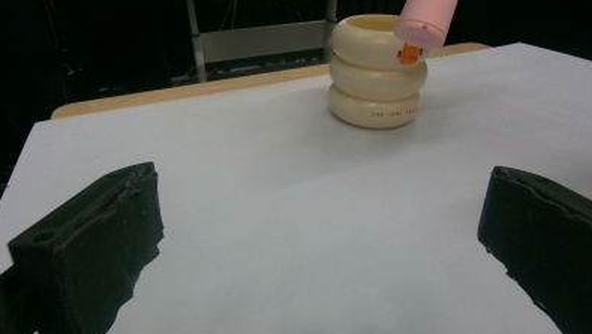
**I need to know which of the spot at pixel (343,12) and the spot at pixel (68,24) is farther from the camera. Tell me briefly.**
It would be the spot at pixel (343,12).

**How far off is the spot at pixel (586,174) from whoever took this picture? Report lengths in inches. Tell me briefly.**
About 11.3 inches.

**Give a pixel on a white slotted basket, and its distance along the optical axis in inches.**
I don't see any white slotted basket in this image.

